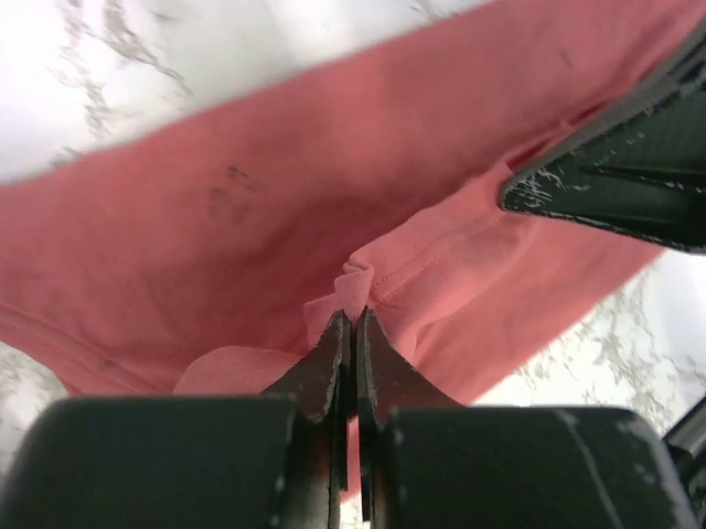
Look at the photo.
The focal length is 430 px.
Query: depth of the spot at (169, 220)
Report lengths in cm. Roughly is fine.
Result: 21cm.
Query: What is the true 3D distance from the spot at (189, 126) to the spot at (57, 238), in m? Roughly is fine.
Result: 0.08m.
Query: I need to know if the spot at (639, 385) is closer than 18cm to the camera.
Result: No.
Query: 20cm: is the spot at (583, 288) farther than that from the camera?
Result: Yes.
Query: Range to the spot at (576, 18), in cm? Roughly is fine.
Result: 30cm.
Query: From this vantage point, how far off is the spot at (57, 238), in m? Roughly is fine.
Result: 0.19m.
